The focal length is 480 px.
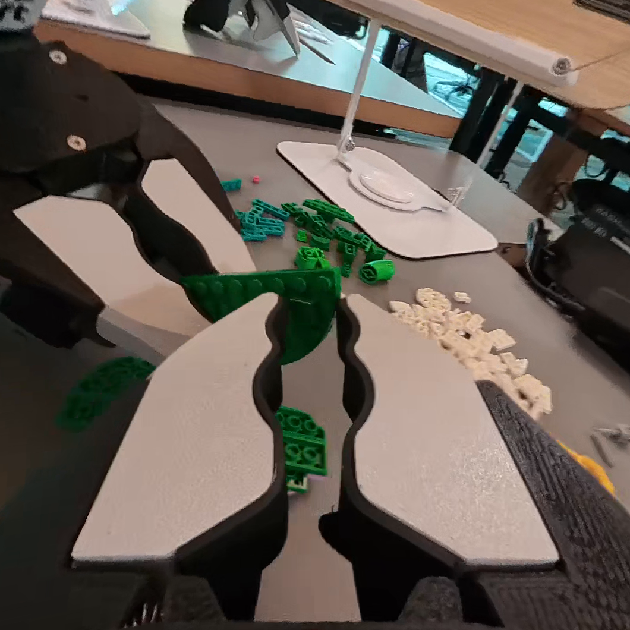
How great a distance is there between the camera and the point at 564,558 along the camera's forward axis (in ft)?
0.205

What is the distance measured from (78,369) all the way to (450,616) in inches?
8.34

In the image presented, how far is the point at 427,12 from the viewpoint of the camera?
396 millimetres

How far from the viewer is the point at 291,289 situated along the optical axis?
0.145 metres

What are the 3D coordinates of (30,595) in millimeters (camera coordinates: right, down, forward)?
(-35, 35, 58)

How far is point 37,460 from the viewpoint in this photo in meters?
0.185

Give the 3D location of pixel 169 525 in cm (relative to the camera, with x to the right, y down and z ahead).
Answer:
(-2.1, 3.0, 6.7)

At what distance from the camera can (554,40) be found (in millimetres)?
393

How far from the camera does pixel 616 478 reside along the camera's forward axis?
0.922 feet

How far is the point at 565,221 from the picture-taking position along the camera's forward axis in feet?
9.236

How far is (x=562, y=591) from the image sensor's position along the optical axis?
5.9cm

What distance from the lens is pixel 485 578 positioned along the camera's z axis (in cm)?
6.1

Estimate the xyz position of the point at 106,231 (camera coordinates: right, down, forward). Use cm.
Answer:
(-6.8, -2.6, 15.7)

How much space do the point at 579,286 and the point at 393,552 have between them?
0.523 m

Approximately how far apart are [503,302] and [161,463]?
386mm
